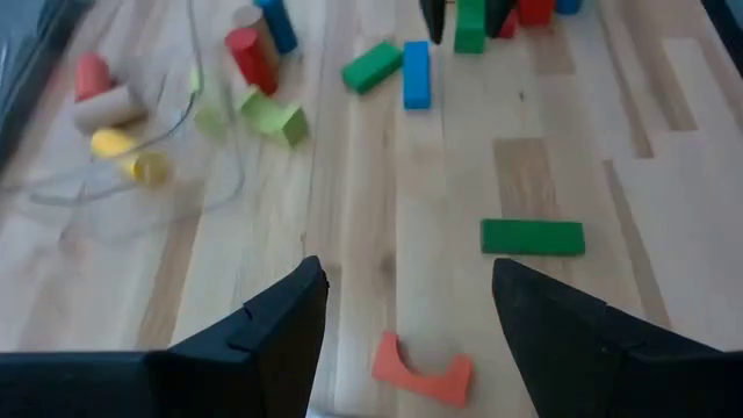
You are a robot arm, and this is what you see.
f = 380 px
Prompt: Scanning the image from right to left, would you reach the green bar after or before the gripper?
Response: Before

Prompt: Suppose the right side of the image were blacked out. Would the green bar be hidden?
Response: Yes

